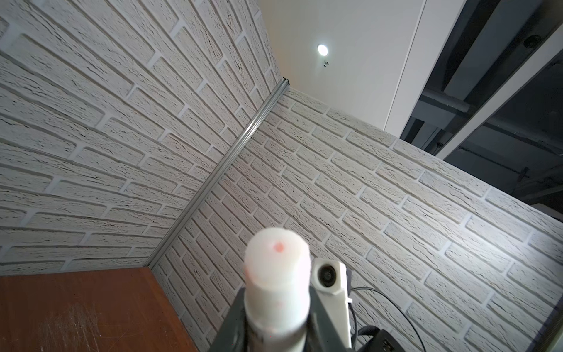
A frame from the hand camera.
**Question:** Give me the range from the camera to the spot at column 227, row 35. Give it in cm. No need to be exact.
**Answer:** 57 cm

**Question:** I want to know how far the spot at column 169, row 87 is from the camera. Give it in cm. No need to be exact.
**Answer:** 54 cm

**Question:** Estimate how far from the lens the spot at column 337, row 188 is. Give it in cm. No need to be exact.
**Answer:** 66 cm

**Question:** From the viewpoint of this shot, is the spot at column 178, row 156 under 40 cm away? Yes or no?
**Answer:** no

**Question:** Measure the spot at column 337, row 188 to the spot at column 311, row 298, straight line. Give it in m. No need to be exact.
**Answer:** 0.61 m

